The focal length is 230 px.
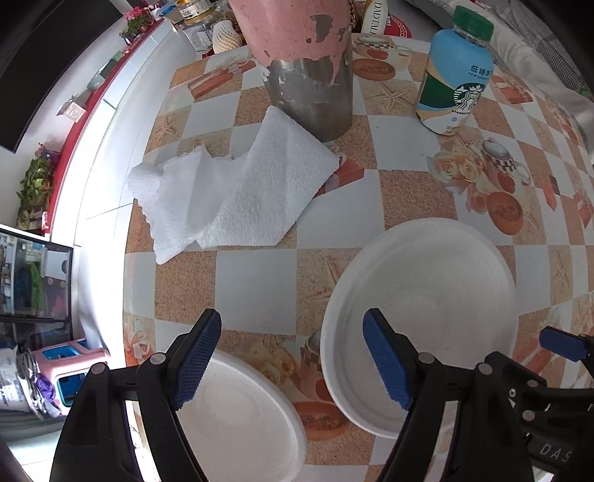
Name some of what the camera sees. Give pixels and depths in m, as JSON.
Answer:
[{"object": "pink-and-steel tumbler", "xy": [307, 66], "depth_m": 0.103}, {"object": "larger-looking plate", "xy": [426, 318], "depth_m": 0.144}, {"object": "crumpled paper towel", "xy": [237, 196], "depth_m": 0.142}]

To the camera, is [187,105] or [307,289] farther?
[187,105]

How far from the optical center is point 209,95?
0.724 ft

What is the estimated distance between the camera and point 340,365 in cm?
11.4

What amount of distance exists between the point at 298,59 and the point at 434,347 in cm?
21.5

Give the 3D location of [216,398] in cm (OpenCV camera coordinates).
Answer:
(-6.2, 12.0, 15.7)

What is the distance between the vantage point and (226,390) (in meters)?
0.155

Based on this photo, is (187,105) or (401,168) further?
(187,105)

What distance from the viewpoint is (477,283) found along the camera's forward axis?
0.127 meters

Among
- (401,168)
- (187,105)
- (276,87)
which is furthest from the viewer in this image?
(187,105)

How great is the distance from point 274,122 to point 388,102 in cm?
13.2

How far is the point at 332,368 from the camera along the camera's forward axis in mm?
112

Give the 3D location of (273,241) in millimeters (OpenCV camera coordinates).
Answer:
(-13, -10, 169)

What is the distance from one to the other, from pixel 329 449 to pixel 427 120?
303 mm

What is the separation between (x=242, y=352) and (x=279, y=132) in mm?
166

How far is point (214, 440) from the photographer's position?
0.145 m

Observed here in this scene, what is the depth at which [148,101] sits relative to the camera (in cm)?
122.8

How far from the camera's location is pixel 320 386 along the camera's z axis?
151 mm
